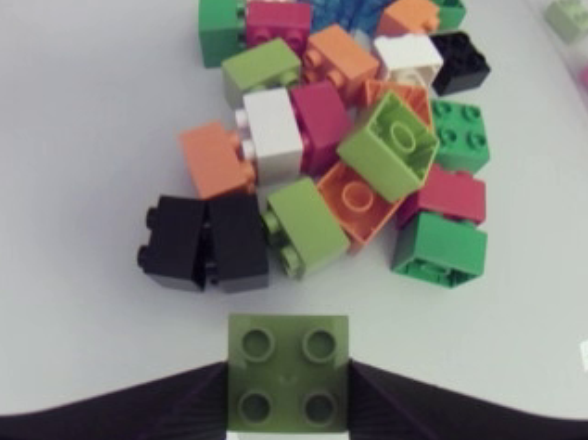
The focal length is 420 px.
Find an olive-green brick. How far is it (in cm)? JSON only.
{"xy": [288, 375], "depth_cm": 9.8}
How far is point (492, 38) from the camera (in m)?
0.232
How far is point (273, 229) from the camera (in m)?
0.162
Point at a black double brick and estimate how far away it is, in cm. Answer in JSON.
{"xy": [203, 242], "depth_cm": 16.1}
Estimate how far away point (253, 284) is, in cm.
16.9
